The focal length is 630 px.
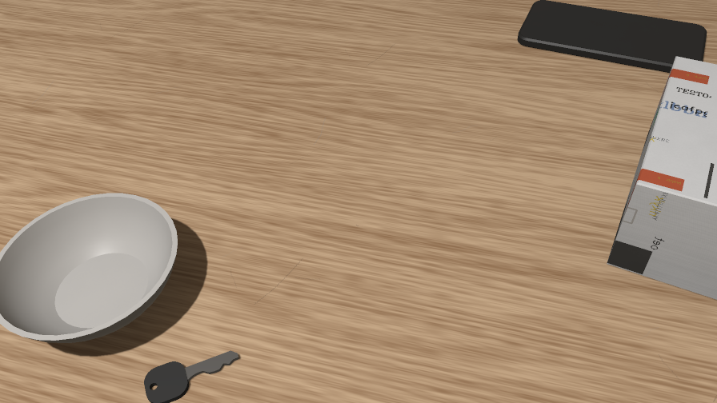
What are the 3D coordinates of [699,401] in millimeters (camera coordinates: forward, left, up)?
(305, -166, -97)

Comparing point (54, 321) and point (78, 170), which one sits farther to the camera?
point (78, 170)

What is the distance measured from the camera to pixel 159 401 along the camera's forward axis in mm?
317

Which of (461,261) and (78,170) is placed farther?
(78,170)

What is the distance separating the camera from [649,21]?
1.717 feet

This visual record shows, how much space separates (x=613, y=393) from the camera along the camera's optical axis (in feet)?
1.016

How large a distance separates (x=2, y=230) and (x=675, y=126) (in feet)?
1.369

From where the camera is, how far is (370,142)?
17.72 inches

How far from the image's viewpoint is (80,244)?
1.261 feet

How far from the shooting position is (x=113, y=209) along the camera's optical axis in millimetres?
385

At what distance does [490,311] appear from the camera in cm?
34.7

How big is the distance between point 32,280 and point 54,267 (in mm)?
15

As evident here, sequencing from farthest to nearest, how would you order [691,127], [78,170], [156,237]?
[78,170] → [156,237] → [691,127]

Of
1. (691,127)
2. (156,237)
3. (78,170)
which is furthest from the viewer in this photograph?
(78,170)

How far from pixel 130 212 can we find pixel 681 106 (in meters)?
0.330

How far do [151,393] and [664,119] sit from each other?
31.3 cm

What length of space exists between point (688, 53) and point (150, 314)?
17.23 inches

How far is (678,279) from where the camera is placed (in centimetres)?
34.5

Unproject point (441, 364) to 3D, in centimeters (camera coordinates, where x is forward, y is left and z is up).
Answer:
(32.6, -4.3, -8.5)

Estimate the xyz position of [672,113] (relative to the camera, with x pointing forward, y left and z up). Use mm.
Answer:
(351, -176, 50)

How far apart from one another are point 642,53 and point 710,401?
0.950 ft

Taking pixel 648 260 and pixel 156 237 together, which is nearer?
pixel 648 260

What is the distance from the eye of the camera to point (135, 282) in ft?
1.212
